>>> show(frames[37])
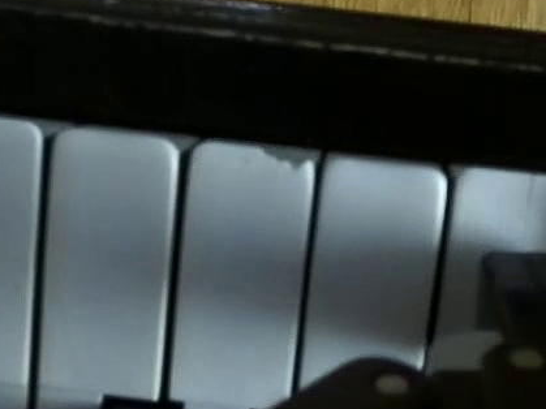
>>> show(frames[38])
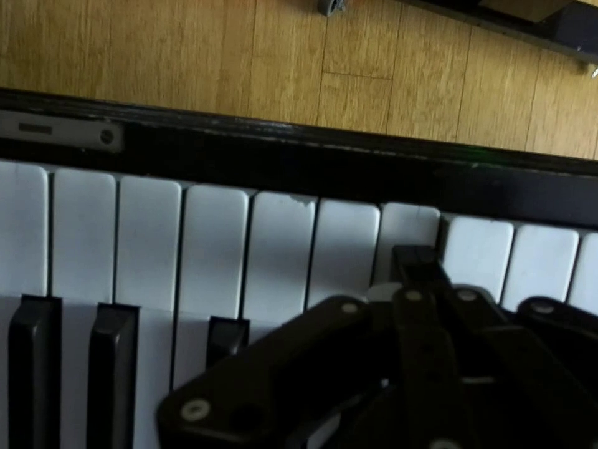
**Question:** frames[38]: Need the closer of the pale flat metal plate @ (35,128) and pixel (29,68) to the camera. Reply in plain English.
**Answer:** The pale flat metal plate @ (35,128) sits closer.

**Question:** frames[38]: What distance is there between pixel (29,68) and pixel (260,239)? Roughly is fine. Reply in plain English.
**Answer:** Roughly 93 cm.

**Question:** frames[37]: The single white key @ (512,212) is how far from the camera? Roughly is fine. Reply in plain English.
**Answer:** Maybe 17 cm.

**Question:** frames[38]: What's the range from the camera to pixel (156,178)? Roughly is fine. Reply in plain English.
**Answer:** I'd estimate 17 cm.

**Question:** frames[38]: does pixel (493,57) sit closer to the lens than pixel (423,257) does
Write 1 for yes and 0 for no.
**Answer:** 0

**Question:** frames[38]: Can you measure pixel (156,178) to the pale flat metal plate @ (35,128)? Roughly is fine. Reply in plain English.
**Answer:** Looks like 6 cm.

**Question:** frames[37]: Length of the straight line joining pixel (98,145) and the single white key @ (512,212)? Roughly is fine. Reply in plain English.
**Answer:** About 7 cm apart.

